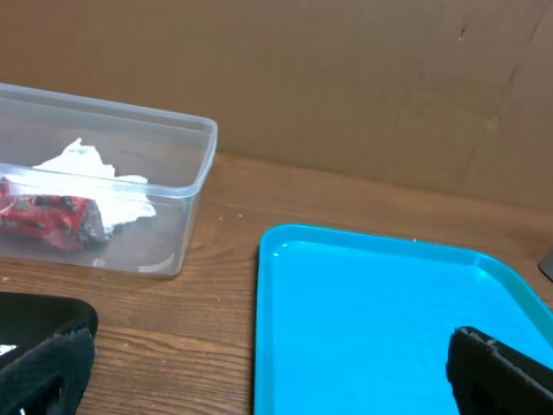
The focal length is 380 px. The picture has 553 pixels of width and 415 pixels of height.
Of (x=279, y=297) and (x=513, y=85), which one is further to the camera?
(x=513, y=85)

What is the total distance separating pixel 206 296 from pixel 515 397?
0.289 meters

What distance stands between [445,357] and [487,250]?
0.785 feet

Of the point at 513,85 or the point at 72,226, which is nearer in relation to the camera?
the point at 72,226

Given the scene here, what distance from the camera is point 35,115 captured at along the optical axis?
0.412 metres

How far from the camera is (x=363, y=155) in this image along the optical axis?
2.012 feet

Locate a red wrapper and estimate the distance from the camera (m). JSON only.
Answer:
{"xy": [29, 213], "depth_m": 0.300}

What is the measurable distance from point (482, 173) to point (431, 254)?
0.886 feet

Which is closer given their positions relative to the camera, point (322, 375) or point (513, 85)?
point (322, 375)

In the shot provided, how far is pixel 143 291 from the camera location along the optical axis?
1.070 feet

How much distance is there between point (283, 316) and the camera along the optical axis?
12.93 inches

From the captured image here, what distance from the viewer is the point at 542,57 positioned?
0.537 meters

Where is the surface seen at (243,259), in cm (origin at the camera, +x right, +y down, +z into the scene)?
(-3.4, 5.5, 39.0)

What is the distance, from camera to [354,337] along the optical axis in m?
0.324

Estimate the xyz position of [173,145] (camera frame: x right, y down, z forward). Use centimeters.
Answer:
(-12.2, -7.3, 44.1)

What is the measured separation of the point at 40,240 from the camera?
1.048ft

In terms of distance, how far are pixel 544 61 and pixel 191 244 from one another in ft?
1.829

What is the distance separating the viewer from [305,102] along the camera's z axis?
1.870 ft
